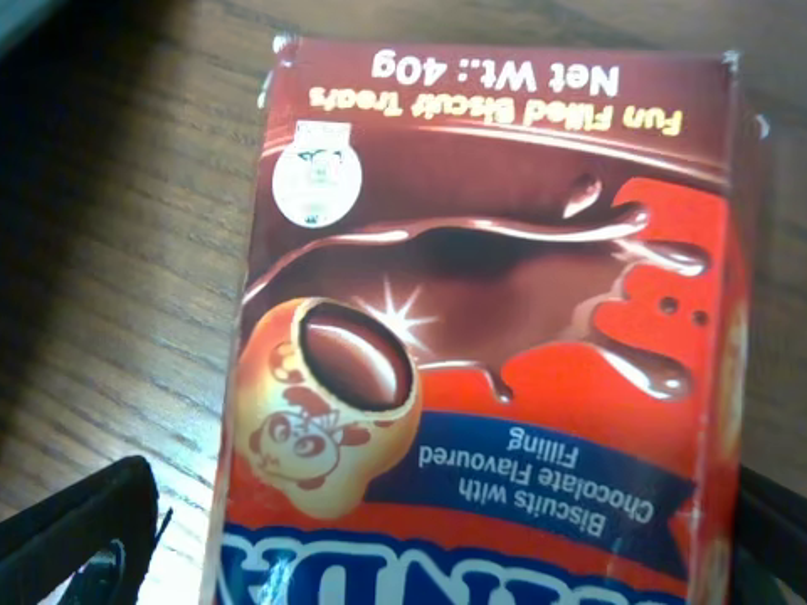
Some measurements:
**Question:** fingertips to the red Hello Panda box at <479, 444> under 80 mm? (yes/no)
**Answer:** yes

